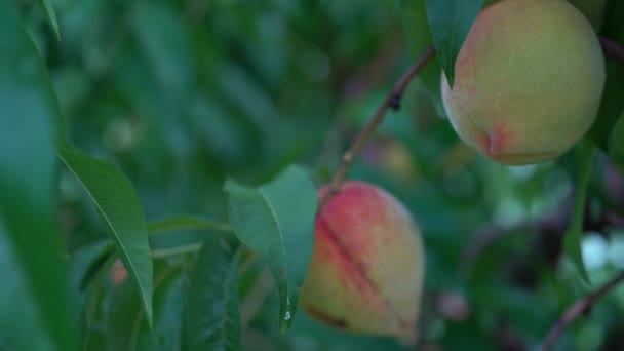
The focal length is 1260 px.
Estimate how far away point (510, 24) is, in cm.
46.4
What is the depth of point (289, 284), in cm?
42.5
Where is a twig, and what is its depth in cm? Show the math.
Position in the image: (374, 123)
Edges: (318, 207), (429, 47)
Size in pixels = sqrt((429 - 318)**2 + (207 - 47)**2) = 195 px
Real size ~ 8.2 cm
Depth = focal length * real size / size in pixels = 1260 * 8.2 / 195 = 53.0 cm
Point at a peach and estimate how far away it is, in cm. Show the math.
Position in the image: (365, 263)
Edges: (359, 183), (369, 333)
Size in pixels = sqrt((369 - 359)**2 + (333 - 183)**2) = 150 px
Real size ~ 6.2 cm
Depth = focal length * real size / size in pixels = 1260 * 6.2 / 150 = 52.1 cm
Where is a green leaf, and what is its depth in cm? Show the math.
Position in the image: (115, 215)
Edges: (68, 143), (150, 325)
Size in pixels = sqrt((150 - 68)**2 + (325 - 143)**2) = 200 px
Real size ~ 6.9 cm
Depth = focal length * real size / size in pixels = 1260 * 6.9 / 200 = 43.5 cm
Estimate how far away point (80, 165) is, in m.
0.437
